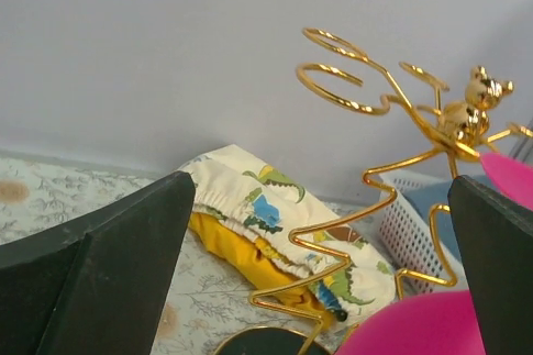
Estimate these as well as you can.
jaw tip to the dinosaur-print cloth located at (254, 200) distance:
40.5 centimetres
